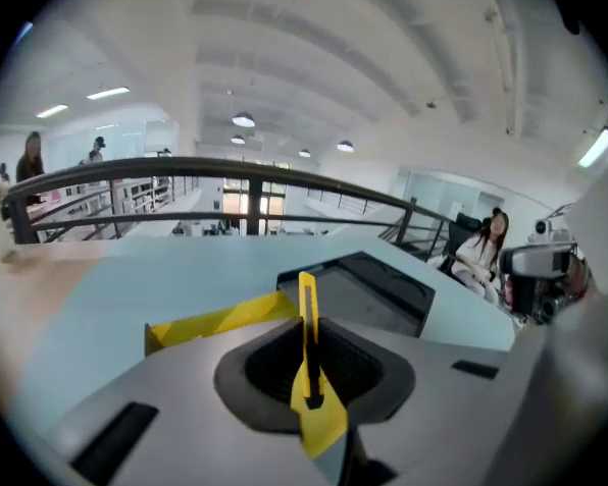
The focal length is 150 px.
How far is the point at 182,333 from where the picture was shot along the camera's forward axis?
15.9cm

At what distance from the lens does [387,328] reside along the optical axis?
176mm

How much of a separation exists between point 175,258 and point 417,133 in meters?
5.514

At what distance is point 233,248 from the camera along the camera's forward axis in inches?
18.17

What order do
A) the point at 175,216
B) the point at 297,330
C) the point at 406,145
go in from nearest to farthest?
the point at 297,330, the point at 175,216, the point at 406,145

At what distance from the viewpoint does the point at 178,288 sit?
257 millimetres

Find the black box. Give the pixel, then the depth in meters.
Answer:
[377, 289], 0.250 meters

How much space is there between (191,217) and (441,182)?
21.315ft

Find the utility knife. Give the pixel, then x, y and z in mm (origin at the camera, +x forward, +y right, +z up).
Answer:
(308, 356), at (91, 3, -78)

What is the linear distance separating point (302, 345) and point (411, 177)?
21.308 feet

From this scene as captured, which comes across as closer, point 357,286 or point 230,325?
point 230,325

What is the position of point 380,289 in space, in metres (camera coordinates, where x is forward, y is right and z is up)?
(0.248, 0.135, -0.084)

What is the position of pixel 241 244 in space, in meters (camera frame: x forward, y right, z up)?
(0.500, -0.212, -0.003)

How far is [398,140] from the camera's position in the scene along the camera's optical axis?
12.090 feet

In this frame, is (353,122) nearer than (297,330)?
No

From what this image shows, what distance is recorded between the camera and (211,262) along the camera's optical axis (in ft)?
1.209

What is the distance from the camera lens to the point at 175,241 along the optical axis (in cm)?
42.3

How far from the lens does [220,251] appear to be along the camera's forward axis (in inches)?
16.98

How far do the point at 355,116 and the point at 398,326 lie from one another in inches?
213.86
